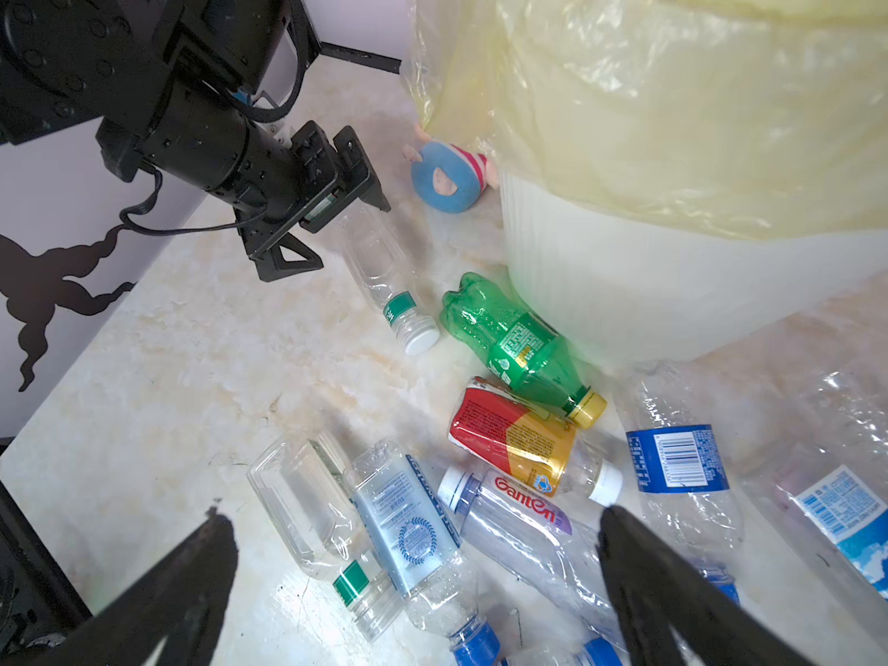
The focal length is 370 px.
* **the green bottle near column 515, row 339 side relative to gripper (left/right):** right
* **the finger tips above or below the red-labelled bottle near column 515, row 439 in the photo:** below
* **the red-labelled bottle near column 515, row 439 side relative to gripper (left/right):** right
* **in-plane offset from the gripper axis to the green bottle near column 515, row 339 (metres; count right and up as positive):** (0.087, -0.070)
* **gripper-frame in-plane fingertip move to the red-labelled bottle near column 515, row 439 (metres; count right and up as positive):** (0.080, -0.121)
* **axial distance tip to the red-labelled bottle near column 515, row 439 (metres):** 0.155
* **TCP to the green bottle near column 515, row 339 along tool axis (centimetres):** 20.9
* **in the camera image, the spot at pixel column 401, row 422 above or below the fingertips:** above
